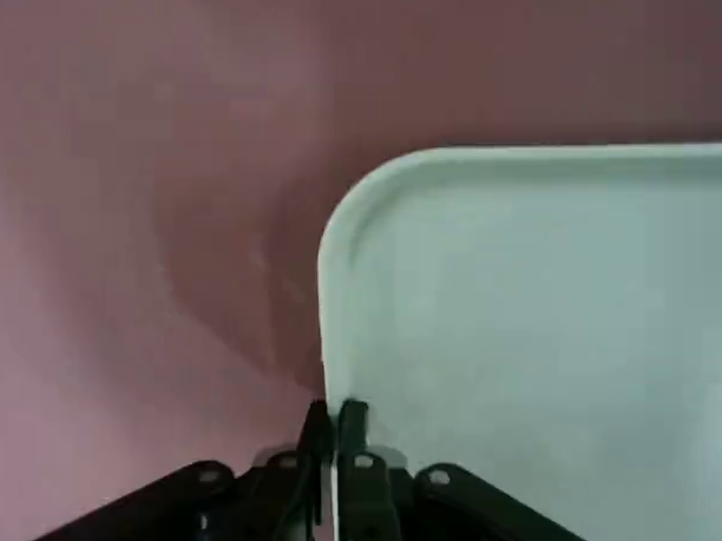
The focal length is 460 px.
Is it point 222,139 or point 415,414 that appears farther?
point 415,414

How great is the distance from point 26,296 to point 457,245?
0.136 metres

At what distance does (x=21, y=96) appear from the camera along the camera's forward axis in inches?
4.87

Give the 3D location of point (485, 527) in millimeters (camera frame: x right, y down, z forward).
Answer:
(24, 49, 86)

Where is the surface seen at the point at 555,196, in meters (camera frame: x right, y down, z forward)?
(0.058, -0.022, 0.136)

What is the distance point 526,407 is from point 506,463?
2.4 centimetres

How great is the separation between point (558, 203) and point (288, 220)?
0.081m

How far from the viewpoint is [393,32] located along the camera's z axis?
12.0cm

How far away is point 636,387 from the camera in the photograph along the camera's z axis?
0.154 metres

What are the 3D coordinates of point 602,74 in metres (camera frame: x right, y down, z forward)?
(0.065, -0.053, 0.124)

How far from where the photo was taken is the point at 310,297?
0.476ft

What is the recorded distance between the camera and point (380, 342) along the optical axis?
15.0cm

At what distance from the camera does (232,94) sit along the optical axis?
12.4 centimetres

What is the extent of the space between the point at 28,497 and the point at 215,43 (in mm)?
178

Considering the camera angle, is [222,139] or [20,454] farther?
[20,454]

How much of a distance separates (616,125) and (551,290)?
52 mm

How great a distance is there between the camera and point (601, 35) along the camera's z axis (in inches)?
4.74

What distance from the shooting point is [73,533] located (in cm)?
8.4

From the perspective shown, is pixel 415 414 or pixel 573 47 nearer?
pixel 573 47

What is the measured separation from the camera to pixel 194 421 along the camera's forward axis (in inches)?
6.33
